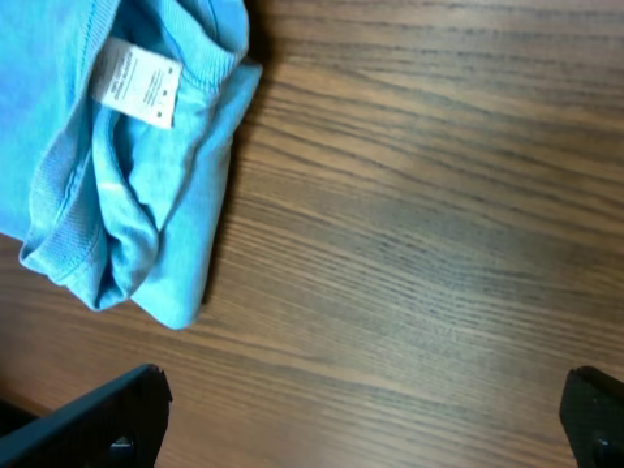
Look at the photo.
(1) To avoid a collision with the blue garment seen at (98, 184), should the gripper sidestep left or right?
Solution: right
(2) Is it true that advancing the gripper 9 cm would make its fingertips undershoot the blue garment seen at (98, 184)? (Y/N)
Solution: Y
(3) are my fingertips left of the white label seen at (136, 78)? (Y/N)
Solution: N
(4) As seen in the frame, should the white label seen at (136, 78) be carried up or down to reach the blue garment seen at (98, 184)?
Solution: down
